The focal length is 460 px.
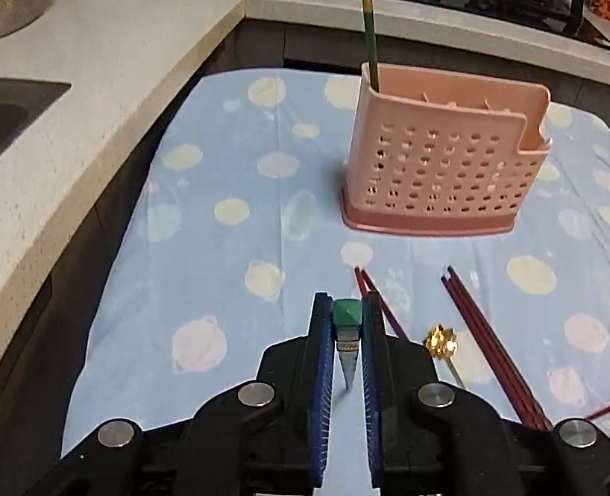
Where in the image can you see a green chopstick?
(347, 321)

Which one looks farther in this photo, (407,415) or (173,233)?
(173,233)

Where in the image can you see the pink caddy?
[443,168]

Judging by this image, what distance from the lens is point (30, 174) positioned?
0.364 metres

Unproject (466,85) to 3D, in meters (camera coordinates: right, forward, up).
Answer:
(0.148, 0.384, 0.148)

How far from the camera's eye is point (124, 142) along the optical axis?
44.0 centimetres

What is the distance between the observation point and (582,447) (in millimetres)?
57

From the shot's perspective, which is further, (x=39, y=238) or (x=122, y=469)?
(x=39, y=238)

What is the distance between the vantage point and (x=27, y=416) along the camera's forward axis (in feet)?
1.047

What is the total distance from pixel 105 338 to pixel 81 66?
37.5 cm

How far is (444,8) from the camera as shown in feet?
2.538

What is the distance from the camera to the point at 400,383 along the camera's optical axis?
0.084 meters

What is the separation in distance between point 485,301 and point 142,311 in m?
0.292

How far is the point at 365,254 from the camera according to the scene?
416mm

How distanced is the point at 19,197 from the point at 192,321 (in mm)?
187

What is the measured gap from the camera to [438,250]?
0.427m

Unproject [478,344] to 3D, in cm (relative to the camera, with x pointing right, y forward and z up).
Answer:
(14.1, 35.6, -8.4)

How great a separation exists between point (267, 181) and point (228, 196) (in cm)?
4.6
